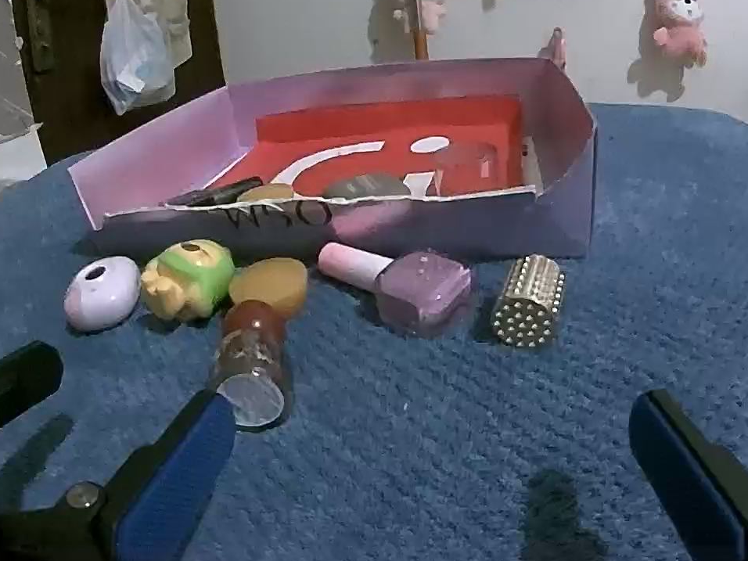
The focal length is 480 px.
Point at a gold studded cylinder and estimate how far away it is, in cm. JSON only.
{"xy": [526, 312], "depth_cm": 17.3}
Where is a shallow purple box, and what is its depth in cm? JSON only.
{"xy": [126, 181], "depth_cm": 29.9}
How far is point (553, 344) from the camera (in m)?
0.180
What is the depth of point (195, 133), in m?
0.383
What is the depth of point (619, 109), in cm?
48.7
